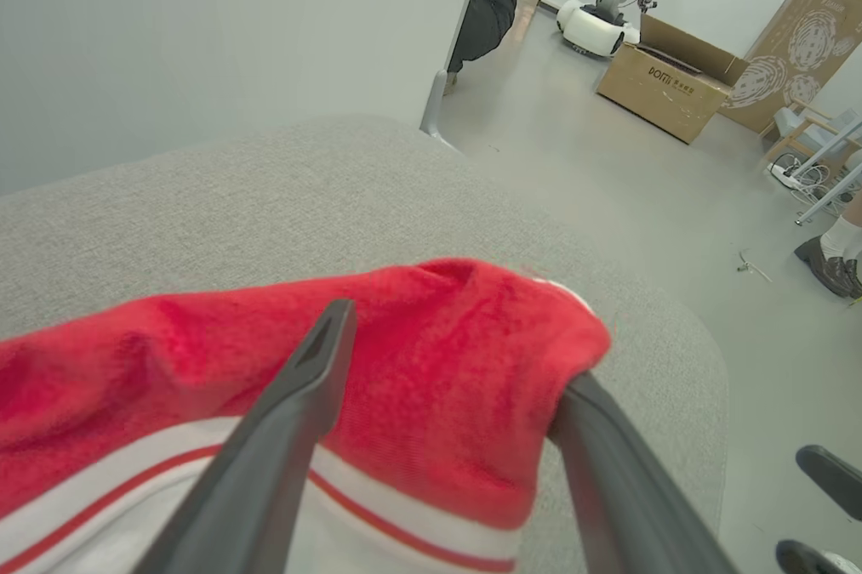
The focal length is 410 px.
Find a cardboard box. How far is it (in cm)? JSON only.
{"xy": [811, 36], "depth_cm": 228.5}
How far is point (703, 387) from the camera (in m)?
0.362
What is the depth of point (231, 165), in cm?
36.0
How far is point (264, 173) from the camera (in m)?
0.366
